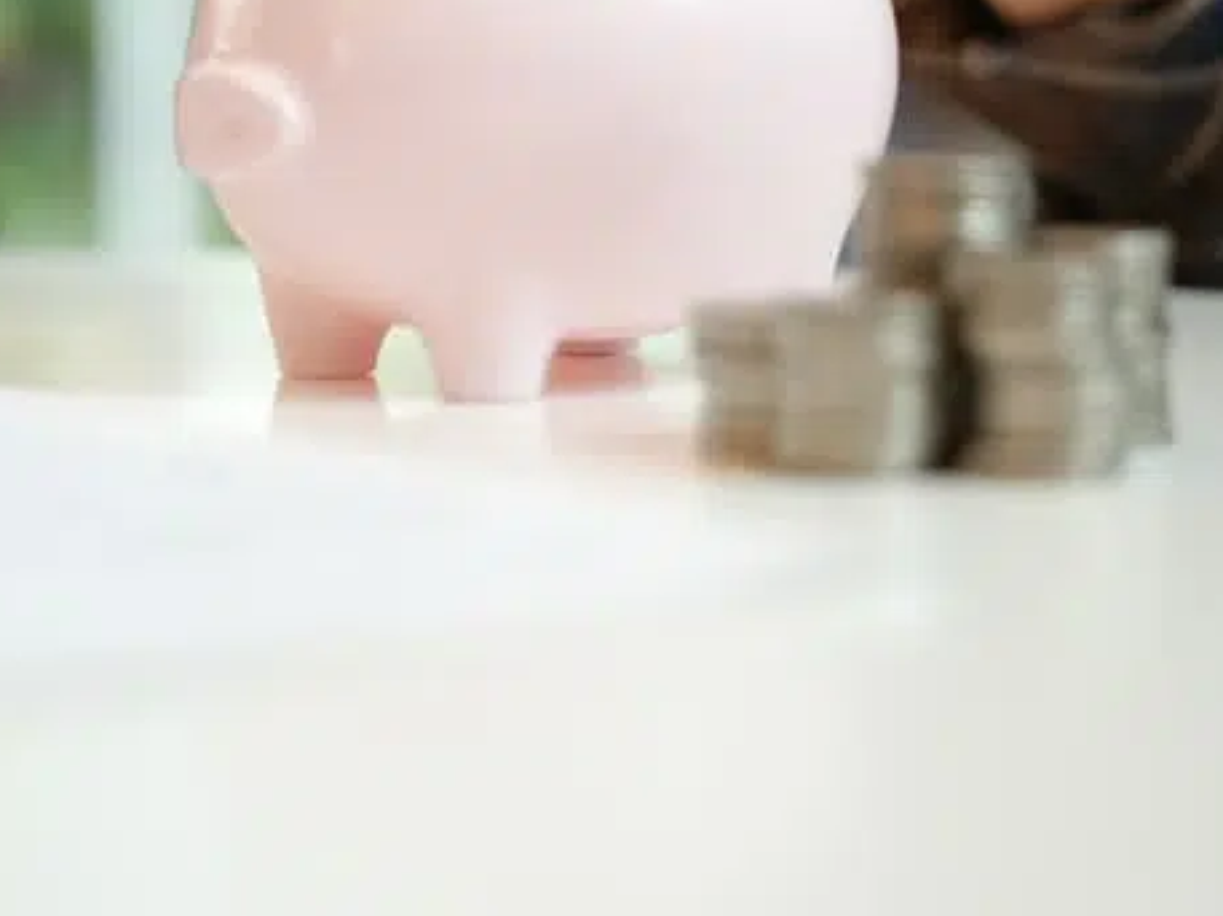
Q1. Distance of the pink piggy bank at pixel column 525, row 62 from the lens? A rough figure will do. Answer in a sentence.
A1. The depth of the pink piggy bank at pixel column 525, row 62 is 69 cm.

